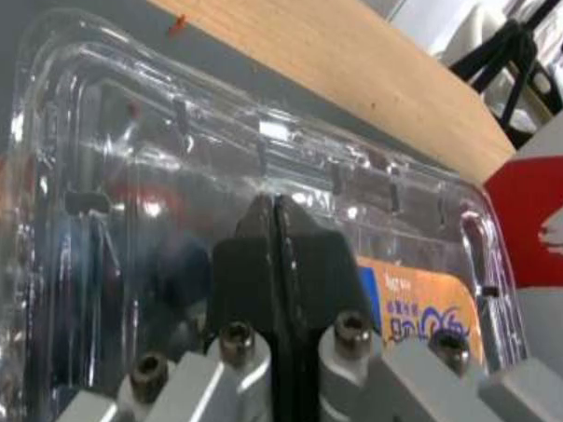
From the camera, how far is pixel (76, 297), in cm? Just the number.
13.4
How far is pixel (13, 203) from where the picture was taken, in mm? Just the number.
133
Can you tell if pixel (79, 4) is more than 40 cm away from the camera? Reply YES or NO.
NO
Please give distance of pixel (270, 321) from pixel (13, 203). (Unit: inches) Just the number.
3.4
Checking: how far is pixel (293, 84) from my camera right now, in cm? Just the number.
31.9
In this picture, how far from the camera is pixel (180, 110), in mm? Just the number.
186
